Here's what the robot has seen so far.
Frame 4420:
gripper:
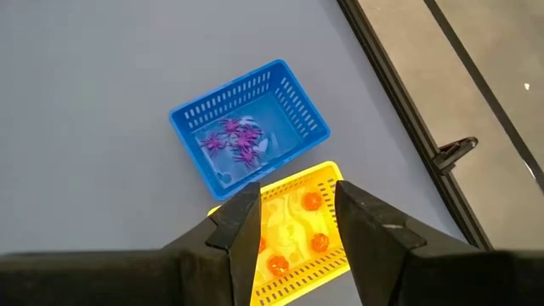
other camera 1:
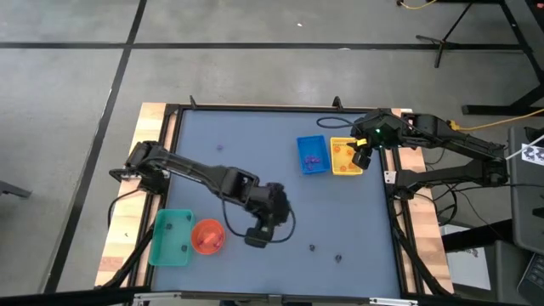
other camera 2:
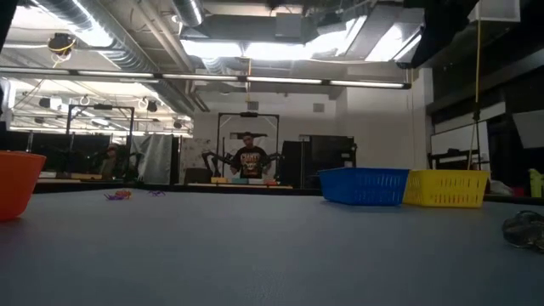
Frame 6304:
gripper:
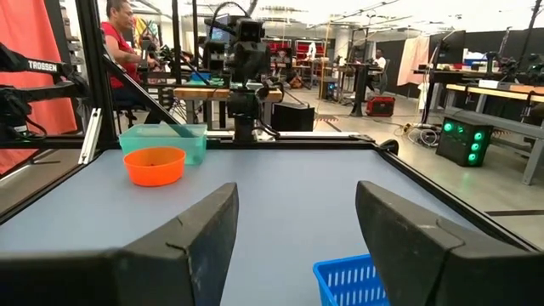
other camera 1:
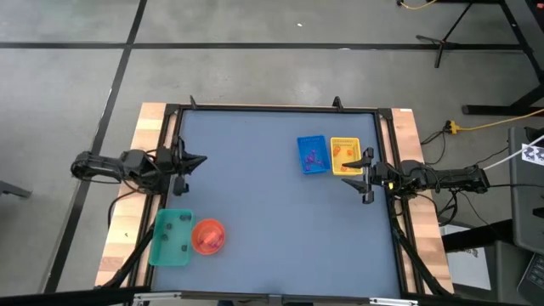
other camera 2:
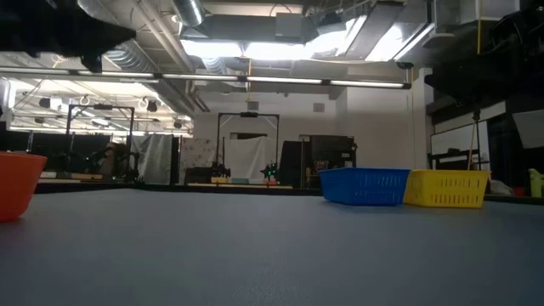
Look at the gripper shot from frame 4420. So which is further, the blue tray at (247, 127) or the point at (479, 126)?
The point at (479, 126).
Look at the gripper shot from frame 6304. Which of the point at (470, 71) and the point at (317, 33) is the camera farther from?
The point at (317, 33).
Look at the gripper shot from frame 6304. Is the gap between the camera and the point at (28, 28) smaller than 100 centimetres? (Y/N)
N.
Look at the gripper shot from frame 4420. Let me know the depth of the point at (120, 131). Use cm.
33.9 centimetres.
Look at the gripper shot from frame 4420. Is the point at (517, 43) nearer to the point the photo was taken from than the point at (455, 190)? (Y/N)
N.
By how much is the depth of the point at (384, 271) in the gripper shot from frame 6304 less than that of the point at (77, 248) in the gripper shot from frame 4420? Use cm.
21.6 centimetres.
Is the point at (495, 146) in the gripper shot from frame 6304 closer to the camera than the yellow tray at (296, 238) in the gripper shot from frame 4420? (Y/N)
N.
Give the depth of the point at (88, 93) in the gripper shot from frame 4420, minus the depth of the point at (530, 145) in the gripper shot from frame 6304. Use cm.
-263.0 centimetres.
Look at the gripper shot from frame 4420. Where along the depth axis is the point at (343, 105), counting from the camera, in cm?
39.5 centimetres.
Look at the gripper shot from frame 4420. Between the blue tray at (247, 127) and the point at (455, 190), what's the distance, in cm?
29.7 centimetres.
